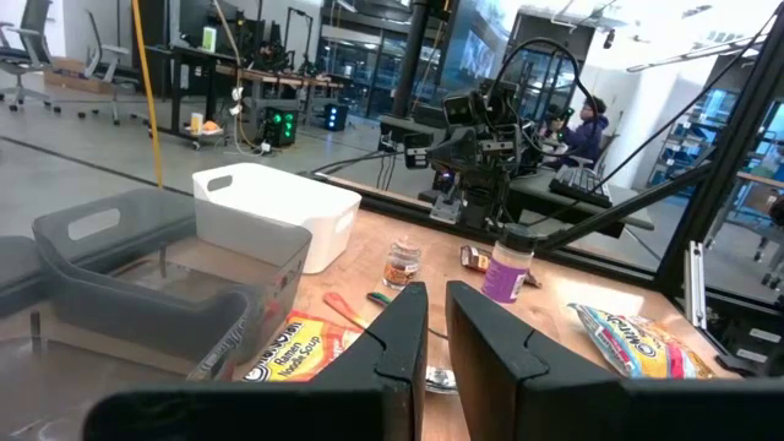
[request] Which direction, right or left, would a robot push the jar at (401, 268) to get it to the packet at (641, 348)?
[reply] Right.
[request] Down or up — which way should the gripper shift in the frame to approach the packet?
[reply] Down.
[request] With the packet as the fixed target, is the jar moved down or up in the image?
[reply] Down.
